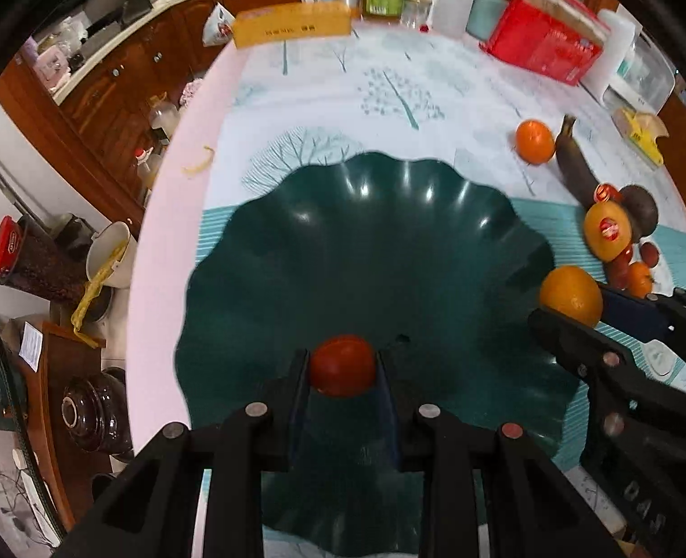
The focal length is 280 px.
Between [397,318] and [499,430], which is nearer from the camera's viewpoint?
[499,430]

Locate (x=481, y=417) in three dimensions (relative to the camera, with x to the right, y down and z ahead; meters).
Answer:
(0.081, 0.079, 0.132)

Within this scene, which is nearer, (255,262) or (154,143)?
(255,262)

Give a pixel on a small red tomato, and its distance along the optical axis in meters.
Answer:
(343, 365), 0.103 meters

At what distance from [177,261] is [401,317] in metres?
0.155

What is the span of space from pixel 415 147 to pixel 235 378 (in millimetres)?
215

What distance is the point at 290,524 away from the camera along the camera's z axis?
9.7cm

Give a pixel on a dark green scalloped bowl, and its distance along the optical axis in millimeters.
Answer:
[385, 253], 166 millimeters

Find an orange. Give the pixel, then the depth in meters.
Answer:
[572,296], 0.086 meters

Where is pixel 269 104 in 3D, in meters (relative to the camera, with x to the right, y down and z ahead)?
(-0.072, -0.174, 0.230)

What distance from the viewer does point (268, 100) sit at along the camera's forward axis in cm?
23.3

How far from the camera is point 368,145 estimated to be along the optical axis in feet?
0.684

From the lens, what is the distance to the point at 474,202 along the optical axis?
6.55 inches

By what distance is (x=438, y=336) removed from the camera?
5.87 inches

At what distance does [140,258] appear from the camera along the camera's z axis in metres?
0.172

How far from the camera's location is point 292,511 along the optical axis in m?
0.102

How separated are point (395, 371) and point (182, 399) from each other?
0.133 metres

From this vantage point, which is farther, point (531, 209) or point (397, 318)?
point (531, 209)

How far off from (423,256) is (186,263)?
0.518 ft

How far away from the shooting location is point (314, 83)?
24.5cm
